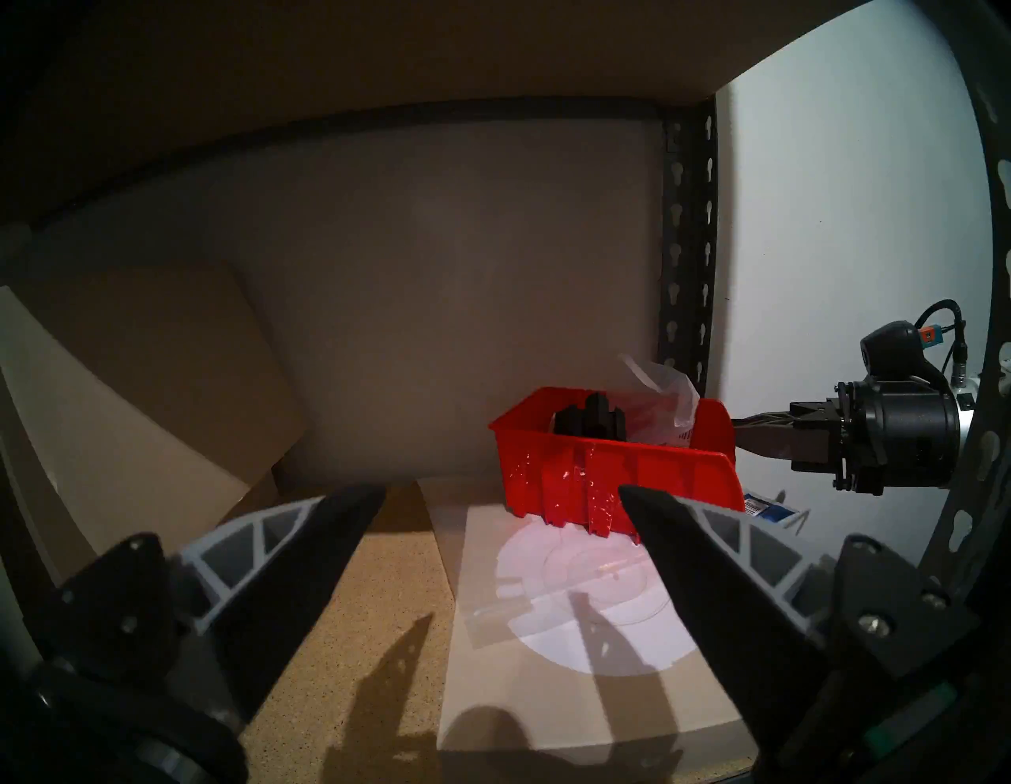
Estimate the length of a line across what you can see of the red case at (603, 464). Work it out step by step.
Physical size: about 14.5 cm
Edges: (499, 457), (736, 475)
Apparent size = sqrt((736 - 499)^2 + (475 - 457)^2) = 238 px
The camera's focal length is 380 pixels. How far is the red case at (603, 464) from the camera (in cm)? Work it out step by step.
Distance = focal length * physical size / apparent size = 380 * 14.5 / 238 = 23.2 cm
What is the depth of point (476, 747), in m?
0.131
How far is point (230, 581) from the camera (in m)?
0.065
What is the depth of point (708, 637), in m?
0.071
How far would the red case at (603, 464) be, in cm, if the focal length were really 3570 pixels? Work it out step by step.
Distance = focal length * physical size / apparent size = 3570 * 14.5 / 238 = 217.5 cm
